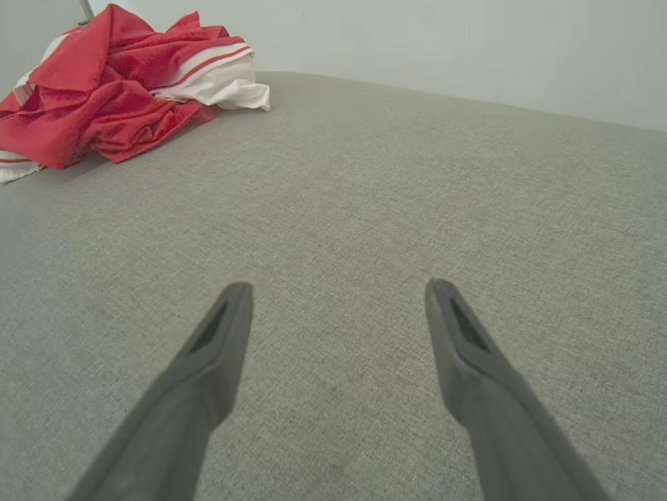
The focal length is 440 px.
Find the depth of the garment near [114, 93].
0.382 m, roughly.
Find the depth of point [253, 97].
0.431 m, roughly.
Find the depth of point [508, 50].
0.532 m, roughly.
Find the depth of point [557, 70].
0.505 m, roughly.
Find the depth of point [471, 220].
0.242 m, roughly.
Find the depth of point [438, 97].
0.404 m, roughly.
